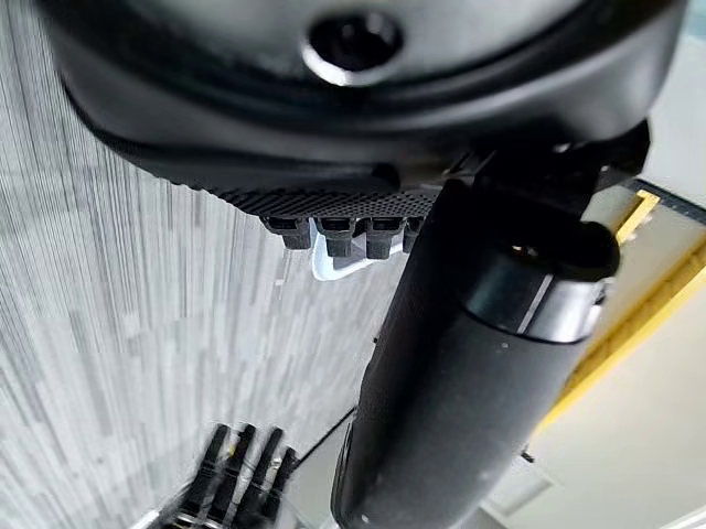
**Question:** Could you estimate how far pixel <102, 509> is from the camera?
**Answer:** The camera is 111.7 cm from pixel <102, 509>.

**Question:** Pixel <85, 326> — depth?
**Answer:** Estimated at 73.3 cm.

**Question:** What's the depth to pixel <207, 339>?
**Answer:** That's 107.9 cm.

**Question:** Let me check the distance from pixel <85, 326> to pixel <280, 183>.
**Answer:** It's about 90.8 cm.

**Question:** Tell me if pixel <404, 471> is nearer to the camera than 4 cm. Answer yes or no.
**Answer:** No.

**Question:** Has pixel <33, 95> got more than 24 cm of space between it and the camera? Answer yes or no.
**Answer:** Yes.

